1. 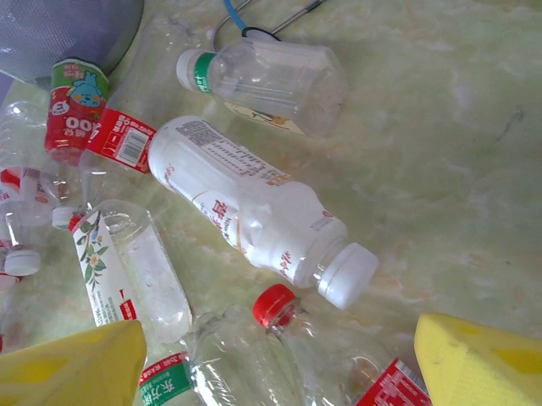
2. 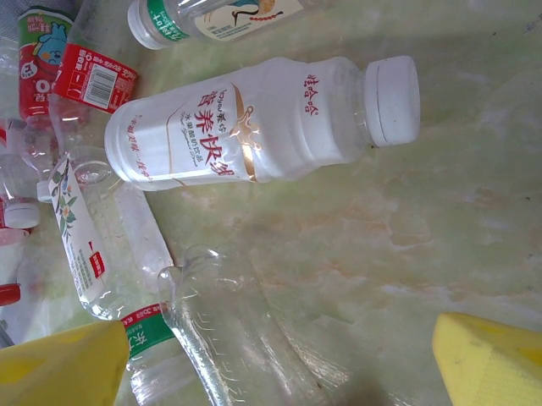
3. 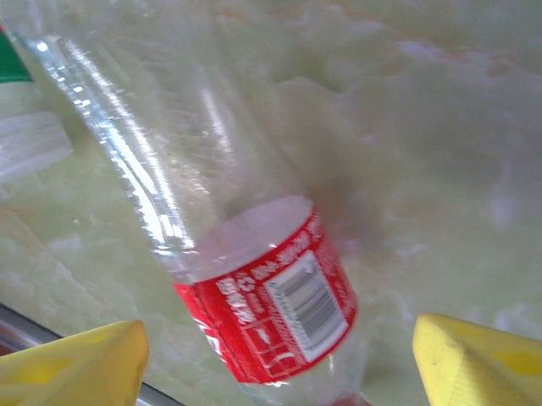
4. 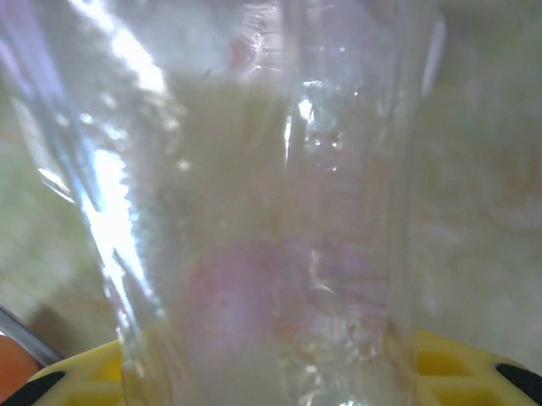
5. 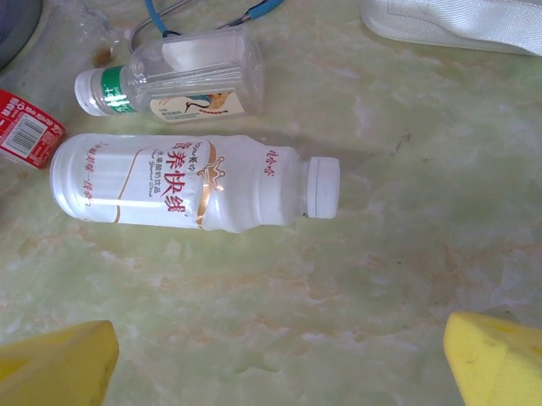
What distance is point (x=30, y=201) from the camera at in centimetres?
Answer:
Estimated at 30.7 cm.
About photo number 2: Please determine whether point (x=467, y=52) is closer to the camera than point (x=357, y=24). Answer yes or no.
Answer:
yes
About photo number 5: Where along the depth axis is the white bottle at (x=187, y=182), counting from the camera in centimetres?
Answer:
I'd estimate 20.3 cm.
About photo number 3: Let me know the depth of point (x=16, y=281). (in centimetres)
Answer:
Somewhere near 20.4 cm.
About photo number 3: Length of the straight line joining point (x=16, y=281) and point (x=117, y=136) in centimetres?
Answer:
Around 12.7 cm.
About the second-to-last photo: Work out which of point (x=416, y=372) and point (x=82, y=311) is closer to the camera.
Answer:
Point (x=416, y=372) is the nearer one.
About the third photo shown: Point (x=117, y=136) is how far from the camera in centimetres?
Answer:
Roughly 15.7 cm from the viewpoint.
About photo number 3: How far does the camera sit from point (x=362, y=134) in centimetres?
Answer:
That's 13.9 cm.
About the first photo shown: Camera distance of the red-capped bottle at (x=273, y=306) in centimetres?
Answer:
I'd estimate 21.4 cm.
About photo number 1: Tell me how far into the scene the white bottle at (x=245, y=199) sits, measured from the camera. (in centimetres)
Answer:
Approximately 21.9 cm.
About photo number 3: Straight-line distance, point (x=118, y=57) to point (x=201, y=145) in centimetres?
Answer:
Around 5.2 cm.
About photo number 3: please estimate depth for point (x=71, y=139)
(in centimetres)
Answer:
Approximately 16.2 cm.
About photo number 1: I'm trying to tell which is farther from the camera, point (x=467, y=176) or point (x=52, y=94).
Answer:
My answer is point (x=52, y=94).
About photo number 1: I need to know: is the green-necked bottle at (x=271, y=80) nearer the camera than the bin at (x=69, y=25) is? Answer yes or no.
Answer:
yes
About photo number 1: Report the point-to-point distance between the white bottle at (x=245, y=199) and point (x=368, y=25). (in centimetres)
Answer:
Close to 19.9 cm.
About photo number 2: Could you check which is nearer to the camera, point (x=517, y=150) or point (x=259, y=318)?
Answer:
Going with point (x=517, y=150).
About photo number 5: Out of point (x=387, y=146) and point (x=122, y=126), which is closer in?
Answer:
Point (x=387, y=146), I think.
